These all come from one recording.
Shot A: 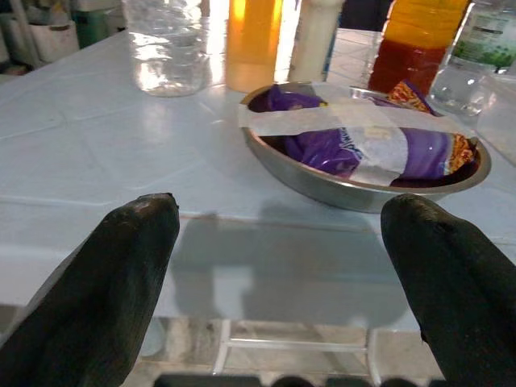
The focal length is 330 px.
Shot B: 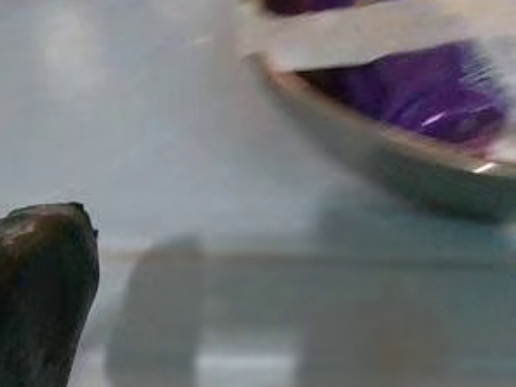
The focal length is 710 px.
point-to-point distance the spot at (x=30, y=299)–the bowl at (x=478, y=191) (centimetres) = 11.3
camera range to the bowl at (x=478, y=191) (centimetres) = 16.1
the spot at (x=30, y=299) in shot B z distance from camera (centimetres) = 7.7
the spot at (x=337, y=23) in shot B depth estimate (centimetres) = 21.1
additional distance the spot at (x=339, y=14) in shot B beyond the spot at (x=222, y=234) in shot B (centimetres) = 3.7
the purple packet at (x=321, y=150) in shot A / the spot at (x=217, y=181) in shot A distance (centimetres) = 6.4
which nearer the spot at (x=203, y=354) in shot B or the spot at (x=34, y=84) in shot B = spot at (x=203, y=354) in shot B
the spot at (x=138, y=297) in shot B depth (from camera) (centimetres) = 16.4
